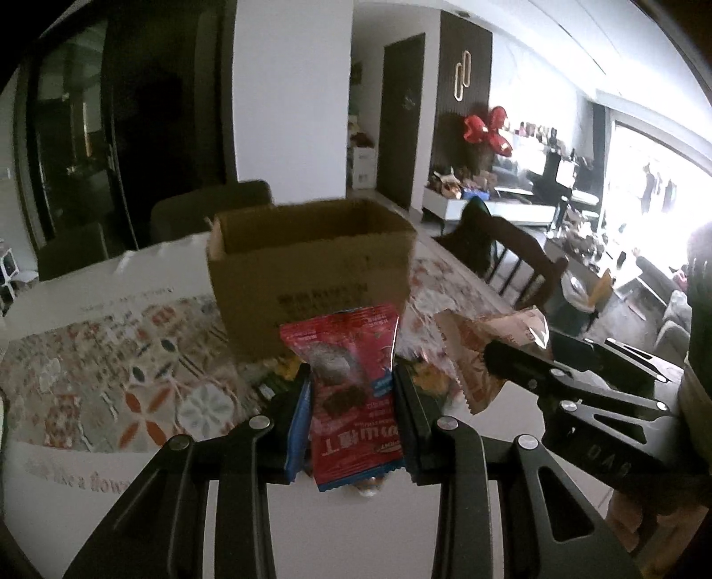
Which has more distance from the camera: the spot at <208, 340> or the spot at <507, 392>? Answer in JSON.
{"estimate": "spot at <208, 340>"}

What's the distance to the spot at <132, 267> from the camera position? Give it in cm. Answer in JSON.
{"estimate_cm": 51.6}

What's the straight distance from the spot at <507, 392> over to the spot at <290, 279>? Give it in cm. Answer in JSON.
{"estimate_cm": 30.2}

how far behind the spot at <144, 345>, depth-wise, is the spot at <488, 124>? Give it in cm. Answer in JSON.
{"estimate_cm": 177.8}

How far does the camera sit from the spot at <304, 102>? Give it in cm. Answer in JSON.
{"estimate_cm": 109.4}

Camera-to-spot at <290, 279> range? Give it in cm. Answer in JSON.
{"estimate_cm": 27.4}

